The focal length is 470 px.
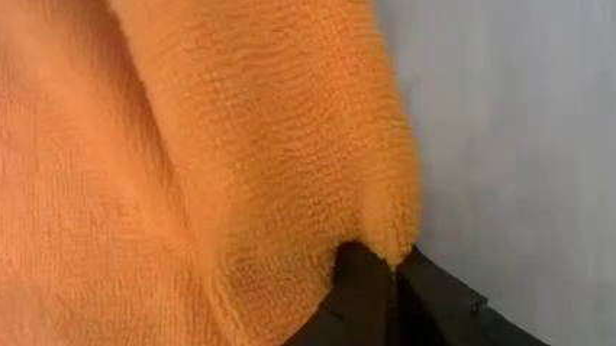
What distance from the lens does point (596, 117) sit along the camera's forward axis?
9.9 cm

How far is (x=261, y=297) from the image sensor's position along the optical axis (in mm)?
103

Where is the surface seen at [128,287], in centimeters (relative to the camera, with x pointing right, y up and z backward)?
(-4.3, -2.7, -11.4)

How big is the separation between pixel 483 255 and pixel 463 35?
0.168 ft

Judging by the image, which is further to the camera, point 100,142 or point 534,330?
point 100,142

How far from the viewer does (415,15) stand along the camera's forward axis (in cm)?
11.1

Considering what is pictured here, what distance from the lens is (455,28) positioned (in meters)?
0.11

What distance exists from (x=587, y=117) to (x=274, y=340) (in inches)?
3.34

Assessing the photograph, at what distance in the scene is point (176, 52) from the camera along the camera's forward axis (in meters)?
0.10

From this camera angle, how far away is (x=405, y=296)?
86mm

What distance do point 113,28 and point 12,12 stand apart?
27 millimetres

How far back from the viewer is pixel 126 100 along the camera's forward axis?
0.12 meters

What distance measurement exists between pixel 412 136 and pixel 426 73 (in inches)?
0.69

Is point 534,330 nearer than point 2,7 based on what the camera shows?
Yes

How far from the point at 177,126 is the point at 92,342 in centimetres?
5.6

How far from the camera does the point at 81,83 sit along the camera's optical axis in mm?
119

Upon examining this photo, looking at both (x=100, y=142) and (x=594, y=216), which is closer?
(x=594, y=216)

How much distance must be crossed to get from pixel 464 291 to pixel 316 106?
0.164ft

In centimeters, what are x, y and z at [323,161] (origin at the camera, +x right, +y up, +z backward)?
(0.4, 0.2, -10.3)

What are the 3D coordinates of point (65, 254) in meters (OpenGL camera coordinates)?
(-0.059, -0.020, -0.118)

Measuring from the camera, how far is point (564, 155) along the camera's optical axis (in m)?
0.10
